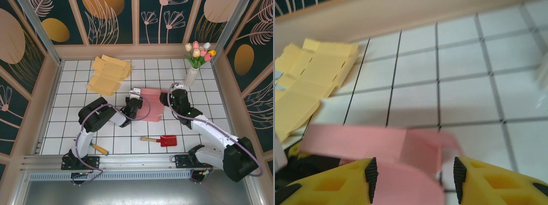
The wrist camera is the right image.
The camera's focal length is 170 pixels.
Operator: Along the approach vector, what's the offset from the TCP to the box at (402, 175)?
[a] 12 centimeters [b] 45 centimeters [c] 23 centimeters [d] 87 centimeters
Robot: a
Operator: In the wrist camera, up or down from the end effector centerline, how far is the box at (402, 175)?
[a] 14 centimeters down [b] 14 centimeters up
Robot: a
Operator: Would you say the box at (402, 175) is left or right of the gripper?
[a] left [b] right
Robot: a
